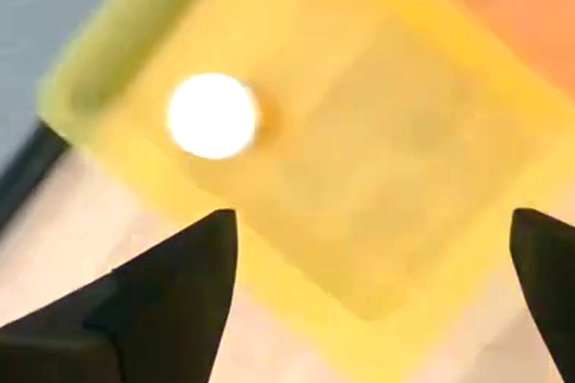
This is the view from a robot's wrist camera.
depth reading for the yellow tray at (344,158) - 325 millimetres
